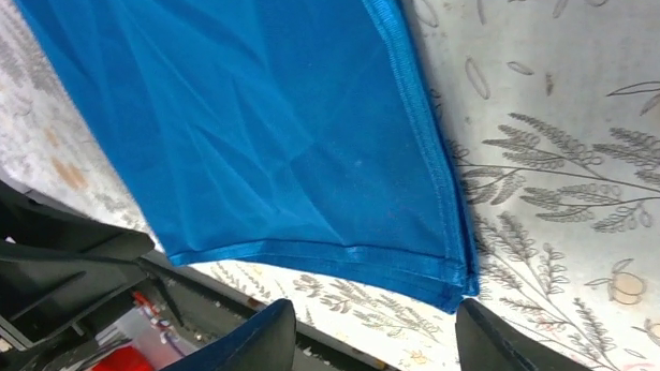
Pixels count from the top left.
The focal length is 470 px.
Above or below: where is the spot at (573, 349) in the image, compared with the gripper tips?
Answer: In the image, the spot at (573, 349) is below the gripper tips.
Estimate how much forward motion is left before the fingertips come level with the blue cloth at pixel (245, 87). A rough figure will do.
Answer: It's 10 centimetres.
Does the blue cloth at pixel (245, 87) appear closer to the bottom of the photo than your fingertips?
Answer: No.
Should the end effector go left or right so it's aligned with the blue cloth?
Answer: Left, that's it.
